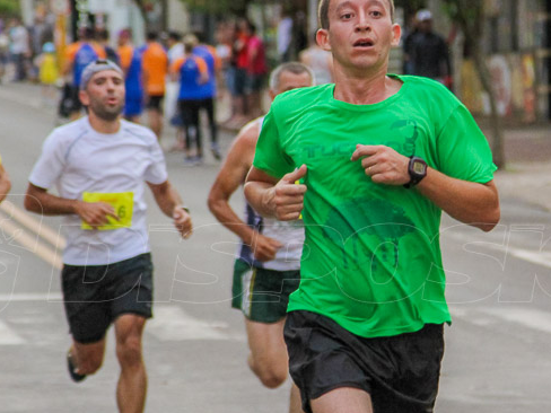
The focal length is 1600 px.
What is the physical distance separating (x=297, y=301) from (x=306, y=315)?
0.25 feet

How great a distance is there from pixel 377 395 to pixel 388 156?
773 millimetres

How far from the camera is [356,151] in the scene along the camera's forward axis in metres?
4.74

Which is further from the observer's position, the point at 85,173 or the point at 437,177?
the point at 85,173

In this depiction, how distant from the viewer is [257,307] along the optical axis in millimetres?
7906

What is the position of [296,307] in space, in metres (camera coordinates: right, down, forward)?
(0.07, 0.32, 5.02)

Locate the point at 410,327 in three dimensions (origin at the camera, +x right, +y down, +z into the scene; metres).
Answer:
(0.41, 0.37, 4.88)

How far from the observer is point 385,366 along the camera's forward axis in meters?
4.87

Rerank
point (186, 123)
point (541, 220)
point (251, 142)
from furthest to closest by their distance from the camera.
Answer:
point (186, 123)
point (541, 220)
point (251, 142)

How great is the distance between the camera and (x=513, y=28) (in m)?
36.1

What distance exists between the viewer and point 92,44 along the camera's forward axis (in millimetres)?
25069

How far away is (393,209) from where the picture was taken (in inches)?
192

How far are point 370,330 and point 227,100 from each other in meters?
36.2

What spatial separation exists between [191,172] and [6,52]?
36.0 metres

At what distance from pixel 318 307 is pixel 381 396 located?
0.34 meters

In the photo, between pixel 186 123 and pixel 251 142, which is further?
pixel 186 123

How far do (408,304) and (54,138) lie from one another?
386cm

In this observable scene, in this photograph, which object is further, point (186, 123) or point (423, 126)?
point (186, 123)

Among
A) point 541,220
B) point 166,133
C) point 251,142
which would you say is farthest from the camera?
point 166,133

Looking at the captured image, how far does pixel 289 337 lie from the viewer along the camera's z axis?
502 centimetres

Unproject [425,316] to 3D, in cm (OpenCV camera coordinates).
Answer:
(46, 34, 491)

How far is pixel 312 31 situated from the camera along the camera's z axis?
3229 cm

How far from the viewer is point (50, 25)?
57431 mm
